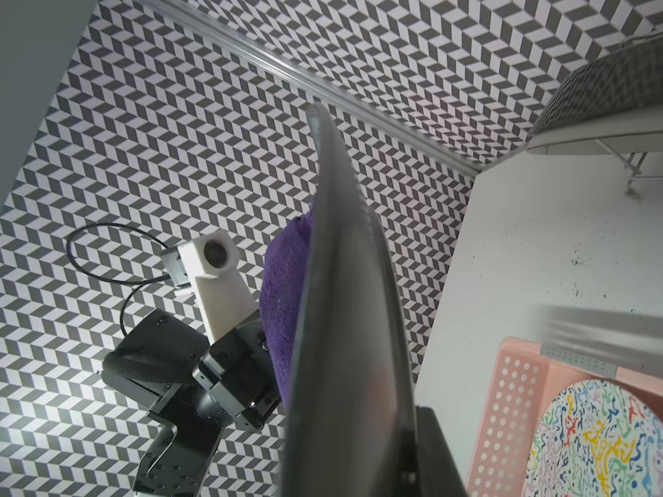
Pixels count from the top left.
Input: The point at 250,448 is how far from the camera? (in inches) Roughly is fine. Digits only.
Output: 25
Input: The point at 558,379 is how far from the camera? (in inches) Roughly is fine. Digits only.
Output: 12
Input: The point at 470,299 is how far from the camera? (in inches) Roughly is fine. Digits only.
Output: 21
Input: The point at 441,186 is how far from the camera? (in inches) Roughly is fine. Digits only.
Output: 27
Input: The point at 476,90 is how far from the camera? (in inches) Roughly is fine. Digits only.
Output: 20
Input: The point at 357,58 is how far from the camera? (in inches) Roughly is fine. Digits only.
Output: 22
